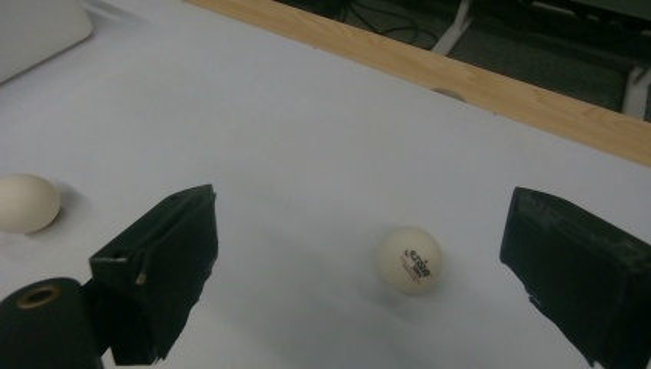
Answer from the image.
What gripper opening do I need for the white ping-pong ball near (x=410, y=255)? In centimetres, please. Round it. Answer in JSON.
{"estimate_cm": 4}

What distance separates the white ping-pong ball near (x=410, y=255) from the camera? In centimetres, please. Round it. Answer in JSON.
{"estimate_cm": 19}

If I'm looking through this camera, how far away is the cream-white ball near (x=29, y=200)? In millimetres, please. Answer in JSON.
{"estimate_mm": 211}

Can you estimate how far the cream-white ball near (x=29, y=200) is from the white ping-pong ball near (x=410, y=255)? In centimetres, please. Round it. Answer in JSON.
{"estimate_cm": 24}

